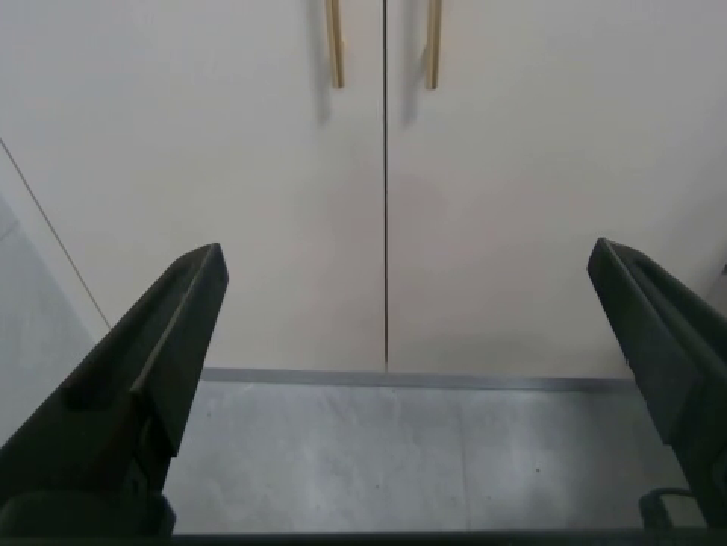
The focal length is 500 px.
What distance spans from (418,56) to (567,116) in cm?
15.9

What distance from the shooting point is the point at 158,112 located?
0.502 metres

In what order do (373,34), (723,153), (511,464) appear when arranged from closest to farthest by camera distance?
(373,34)
(723,153)
(511,464)

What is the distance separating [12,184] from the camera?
56.4cm

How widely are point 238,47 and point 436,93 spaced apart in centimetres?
18.8

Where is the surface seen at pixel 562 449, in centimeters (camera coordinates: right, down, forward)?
(33.0, 29.3, 81.3)

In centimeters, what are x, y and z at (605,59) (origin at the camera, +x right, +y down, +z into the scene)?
(21.9, -19.3, 44.8)

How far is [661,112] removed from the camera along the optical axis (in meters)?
0.479

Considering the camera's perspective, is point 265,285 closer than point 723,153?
No

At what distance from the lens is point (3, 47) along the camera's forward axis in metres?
0.463

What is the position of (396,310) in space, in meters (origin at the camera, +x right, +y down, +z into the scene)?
(0.045, 0.052, 0.692)

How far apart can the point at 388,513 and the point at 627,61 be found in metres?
0.658

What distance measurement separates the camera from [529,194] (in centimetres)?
55.2

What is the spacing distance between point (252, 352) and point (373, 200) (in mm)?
340

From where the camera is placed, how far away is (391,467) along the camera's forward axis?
797 millimetres

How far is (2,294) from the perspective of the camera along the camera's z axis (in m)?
0.582

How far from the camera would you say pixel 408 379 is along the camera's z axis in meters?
0.901

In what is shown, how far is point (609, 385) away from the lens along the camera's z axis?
881 mm

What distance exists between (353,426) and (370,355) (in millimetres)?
165

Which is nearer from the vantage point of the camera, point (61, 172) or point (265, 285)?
point (61, 172)

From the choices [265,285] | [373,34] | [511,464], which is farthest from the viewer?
[511,464]

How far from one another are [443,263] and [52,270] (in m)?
0.506

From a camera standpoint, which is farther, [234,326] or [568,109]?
[234,326]
